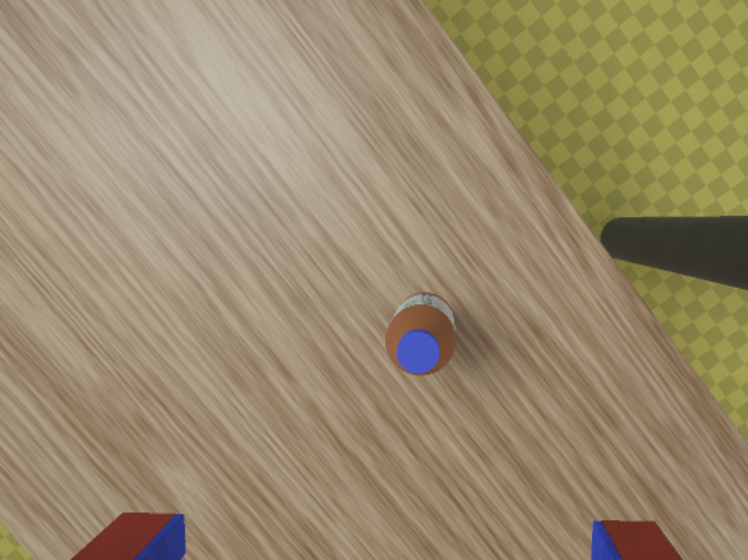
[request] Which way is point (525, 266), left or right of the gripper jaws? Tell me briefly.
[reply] Hmm, right.
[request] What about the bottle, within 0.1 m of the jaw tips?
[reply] no
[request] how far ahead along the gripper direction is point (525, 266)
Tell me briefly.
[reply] Close to 0.411 m.
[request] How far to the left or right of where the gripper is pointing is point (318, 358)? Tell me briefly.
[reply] 0.100 m to the left to line up with point (318, 358).
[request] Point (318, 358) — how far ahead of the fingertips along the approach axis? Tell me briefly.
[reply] 0.414 m more.
